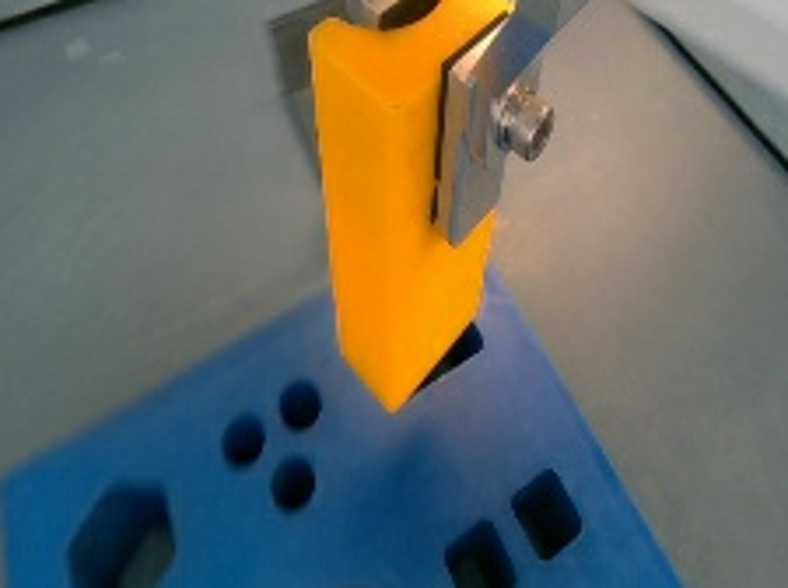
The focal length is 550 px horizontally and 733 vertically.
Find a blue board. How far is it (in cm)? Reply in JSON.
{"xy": [180, 561], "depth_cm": 21.3}
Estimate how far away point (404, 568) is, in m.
0.213
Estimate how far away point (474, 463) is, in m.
0.231
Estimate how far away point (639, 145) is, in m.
0.381
